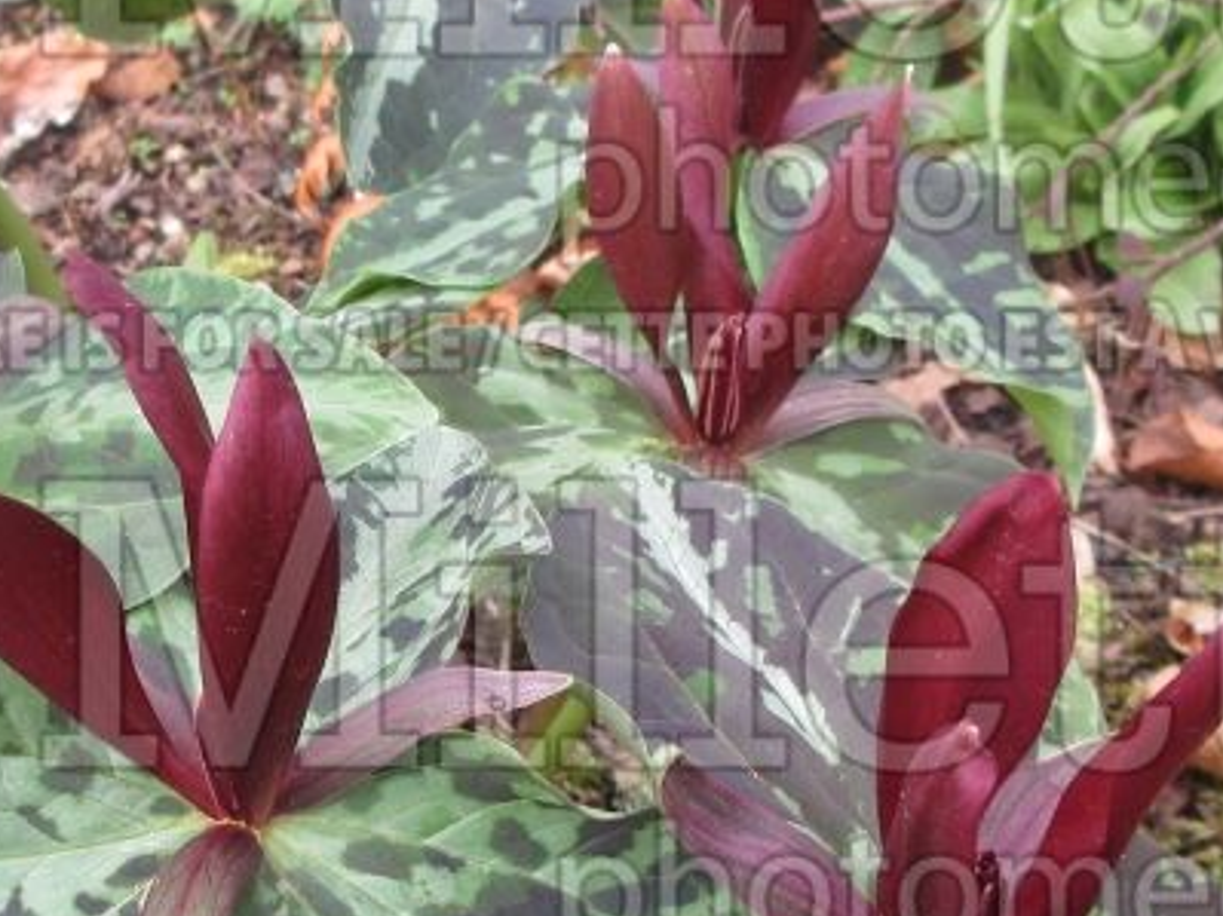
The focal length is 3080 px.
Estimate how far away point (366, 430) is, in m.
0.43
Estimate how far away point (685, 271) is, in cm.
45.7
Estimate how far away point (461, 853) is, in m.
0.41
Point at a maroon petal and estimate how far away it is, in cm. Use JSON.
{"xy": [259, 586], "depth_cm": 38.2}
